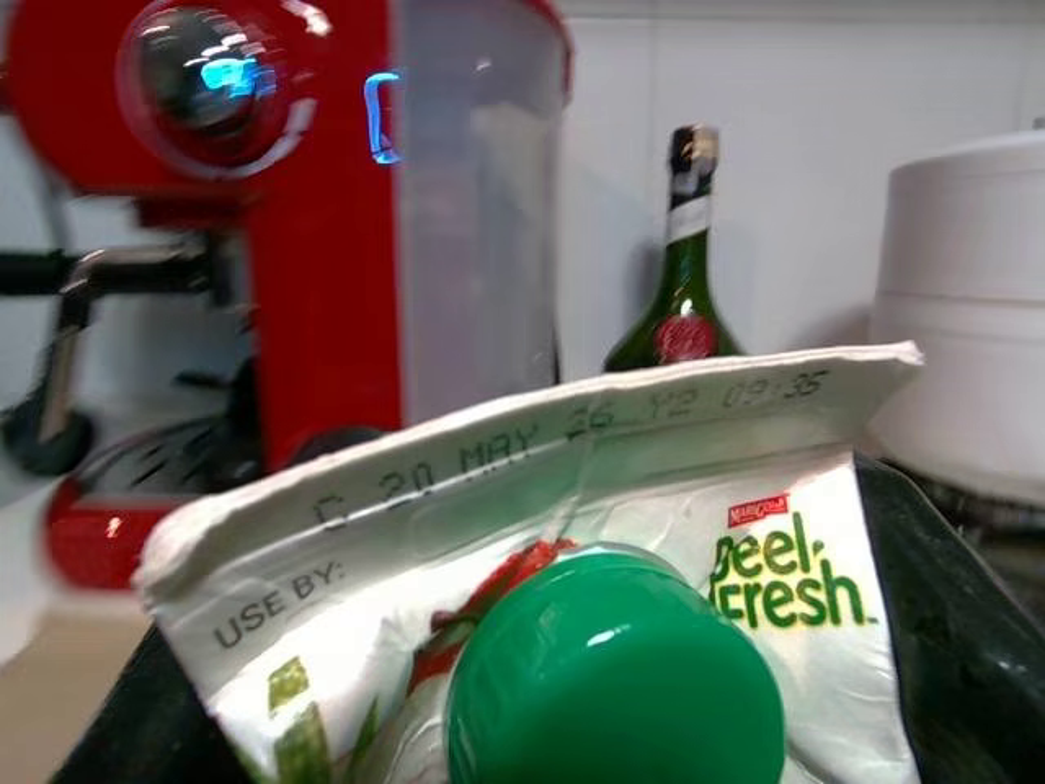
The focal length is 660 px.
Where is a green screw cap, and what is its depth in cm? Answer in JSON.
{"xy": [609, 694], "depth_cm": 5.6}
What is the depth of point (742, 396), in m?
0.065
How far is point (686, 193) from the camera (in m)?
0.420
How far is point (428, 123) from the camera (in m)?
0.280
